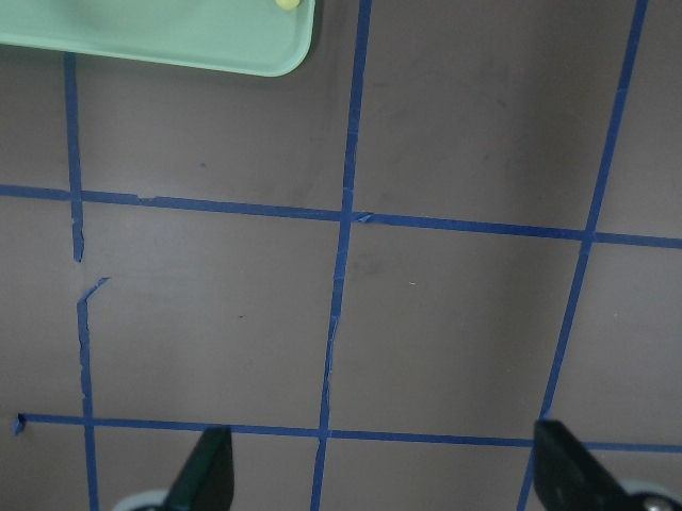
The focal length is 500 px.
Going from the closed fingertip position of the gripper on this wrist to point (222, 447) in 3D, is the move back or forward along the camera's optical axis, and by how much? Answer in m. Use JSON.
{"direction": "back", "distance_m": 0.027}

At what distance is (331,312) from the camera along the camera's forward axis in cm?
48.3

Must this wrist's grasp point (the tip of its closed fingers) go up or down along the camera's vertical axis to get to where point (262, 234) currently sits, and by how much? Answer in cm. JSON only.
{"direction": "up", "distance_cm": 7.9}

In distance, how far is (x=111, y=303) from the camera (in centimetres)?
46.9

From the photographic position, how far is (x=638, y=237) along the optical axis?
1.560 ft

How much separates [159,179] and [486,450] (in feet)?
1.434

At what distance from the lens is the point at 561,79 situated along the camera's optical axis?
0.429 metres

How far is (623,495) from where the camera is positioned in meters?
0.110

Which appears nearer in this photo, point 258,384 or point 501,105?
point 501,105

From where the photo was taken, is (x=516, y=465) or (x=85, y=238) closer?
(x=85, y=238)

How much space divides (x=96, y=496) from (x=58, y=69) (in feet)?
1.426

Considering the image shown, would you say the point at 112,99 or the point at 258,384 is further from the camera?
the point at 258,384

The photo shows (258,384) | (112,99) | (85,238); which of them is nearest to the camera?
(112,99)

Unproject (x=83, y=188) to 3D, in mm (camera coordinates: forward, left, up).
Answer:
(437, 229, 61)

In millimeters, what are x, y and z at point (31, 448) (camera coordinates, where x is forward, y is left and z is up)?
(512, 323, -199)

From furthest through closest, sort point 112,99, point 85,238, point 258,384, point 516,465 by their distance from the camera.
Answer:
1. point 516,465
2. point 258,384
3. point 85,238
4. point 112,99

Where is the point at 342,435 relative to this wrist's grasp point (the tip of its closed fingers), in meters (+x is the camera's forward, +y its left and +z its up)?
(0.364, 0.012, -0.132)

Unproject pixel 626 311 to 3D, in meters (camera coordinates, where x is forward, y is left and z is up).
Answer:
(0.498, -0.286, -0.055)

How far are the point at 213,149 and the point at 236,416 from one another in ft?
0.891

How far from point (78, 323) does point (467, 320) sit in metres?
0.378

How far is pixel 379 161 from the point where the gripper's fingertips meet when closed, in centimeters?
31.7

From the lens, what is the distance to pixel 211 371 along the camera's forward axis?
1.624 feet

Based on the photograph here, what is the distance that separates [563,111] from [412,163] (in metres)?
0.140

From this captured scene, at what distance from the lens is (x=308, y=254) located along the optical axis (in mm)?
465

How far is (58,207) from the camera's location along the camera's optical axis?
0.440 meters

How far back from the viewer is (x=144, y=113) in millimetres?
421

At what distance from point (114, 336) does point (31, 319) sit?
78 millimetres
